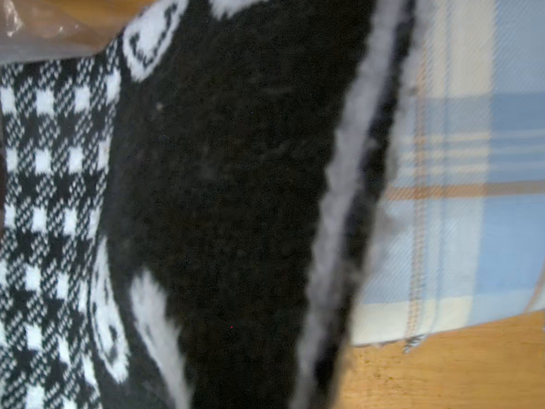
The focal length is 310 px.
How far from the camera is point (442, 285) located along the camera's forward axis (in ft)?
0.712

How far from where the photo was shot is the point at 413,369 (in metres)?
0.333

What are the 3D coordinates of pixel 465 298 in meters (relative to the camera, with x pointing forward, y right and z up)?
(0.222, 0.129, -0.060)

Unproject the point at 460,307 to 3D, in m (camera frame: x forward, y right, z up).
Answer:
(0.225, 0.127, -0.067)

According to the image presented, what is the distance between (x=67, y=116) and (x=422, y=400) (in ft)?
1.312

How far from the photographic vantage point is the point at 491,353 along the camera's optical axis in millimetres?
349

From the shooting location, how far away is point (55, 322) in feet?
0.569

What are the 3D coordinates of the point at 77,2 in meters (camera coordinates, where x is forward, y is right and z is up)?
(0.316, -0.209, 0.201)

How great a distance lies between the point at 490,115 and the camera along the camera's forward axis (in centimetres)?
21.3

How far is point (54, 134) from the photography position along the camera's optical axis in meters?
0.184

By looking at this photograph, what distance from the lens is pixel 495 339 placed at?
351 millimetres

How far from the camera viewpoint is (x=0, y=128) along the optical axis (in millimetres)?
246

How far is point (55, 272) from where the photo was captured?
181 mm
